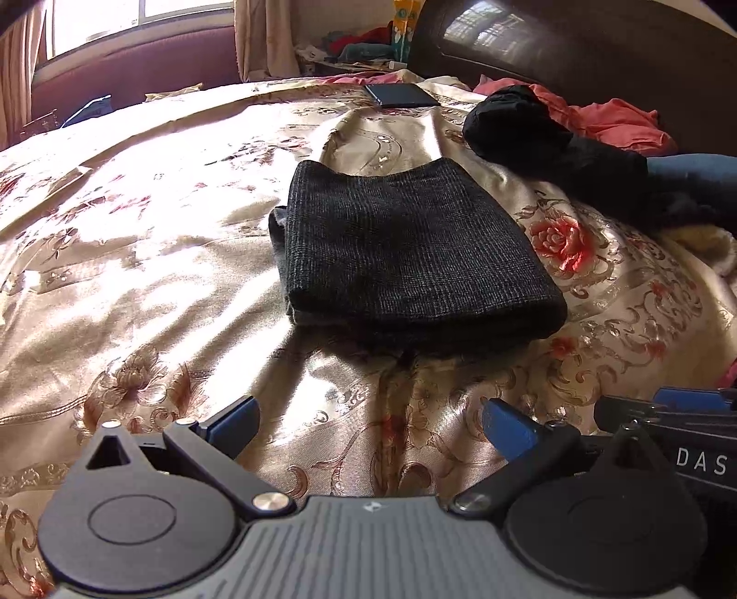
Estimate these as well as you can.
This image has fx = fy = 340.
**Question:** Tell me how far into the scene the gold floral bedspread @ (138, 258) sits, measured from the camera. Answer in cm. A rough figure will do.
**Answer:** About 26 cm.

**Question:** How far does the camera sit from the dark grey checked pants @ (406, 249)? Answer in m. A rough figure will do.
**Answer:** Maybe 0.27 m.

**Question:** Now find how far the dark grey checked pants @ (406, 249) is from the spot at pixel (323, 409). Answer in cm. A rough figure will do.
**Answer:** My estimate is 14 cm.

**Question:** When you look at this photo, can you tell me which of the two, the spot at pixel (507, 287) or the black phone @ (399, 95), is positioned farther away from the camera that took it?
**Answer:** The black phone @ (399, 95) sits farther back.

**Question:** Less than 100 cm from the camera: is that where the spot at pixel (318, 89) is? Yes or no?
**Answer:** Yes.

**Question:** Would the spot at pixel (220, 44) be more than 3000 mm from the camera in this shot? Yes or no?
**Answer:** No.

